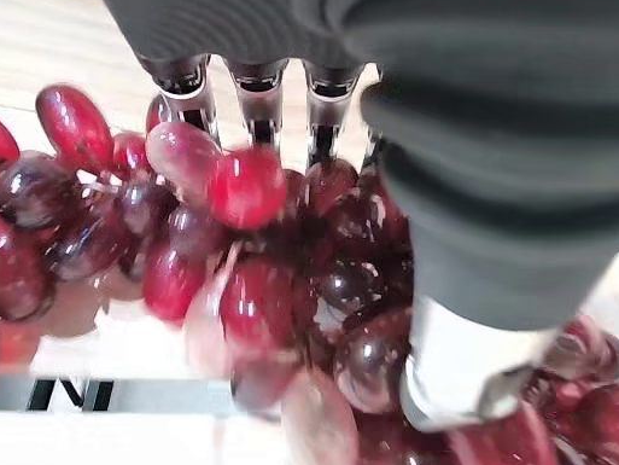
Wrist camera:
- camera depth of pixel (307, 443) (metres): 0.10
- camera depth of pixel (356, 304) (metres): 0.11
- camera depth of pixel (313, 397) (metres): 0.11
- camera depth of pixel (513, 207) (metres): 0.05
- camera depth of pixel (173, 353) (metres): 0.11
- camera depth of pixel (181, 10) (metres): 0.06
